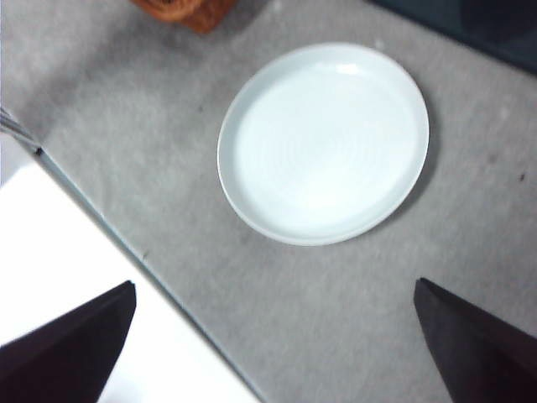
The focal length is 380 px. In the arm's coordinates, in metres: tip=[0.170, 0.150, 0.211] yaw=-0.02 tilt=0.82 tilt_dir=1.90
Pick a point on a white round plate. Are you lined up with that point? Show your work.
White round plate: at (323, 142)
Spot straight below the gripper: (360, 329)
Gap right in the image ≈ -0.019 m
Gap up in the image ≈ 0.161 m
Image right, in the arm's axes = (cos(yaw), sin(yaw)) = (cos(-0.02), sin(-0.02)) = (1.000, -0.020)
Image up, in the arm's axes = (-sin(yaw), cos(yaw)) = (0.020, 1.000)
Move = gap right * image right + gap up * image up = -0.019 * (1.000, -0.020) + 0.161 * (0.020, 1.000) = (-0.016, 0.161) m
Goal = tip + move = (0.170, 0.150) + (-0.016, 0.161) = (0.154, 0.311) m
Distance to move = sqrt((-0.016)^2 + 0.161^2) = 0.162 m
Lined up (within 0.02 m)? 0.162 >= 0.02, so no
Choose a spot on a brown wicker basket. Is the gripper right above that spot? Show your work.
Brown wicker basket: at (200, 16)
Spot straight below the gripper: (360, 329)
Gap right in the image ≈ -0.136 m
Gap up in the image ≈ 0.309 m
Image right, in the arm's axes = (cos(yaw), sin(yaw)) = (cos(-0.02), sin(-0.02)) = (1.000, -0.020)
Image up, in the arm's axes = (-sin(yaw), cos(yaw)) = (0.020, 1.000)
Move = gap right * image right + gap up * image up = -0.136 * (1.000, -0.020) + 0.309 * (0.020, 1.000) = (-0.130, 0.312) m
Goal = tip + move = (0.170, 0.150) + (-0.130, 0.312) = (0.040, 0.462) m
Distance to move = sqrt((-0.130)^2 + 0.312^2) = 0.338 m
Lined up (within 0.02 m)? 0.338 >= 0.02, so no
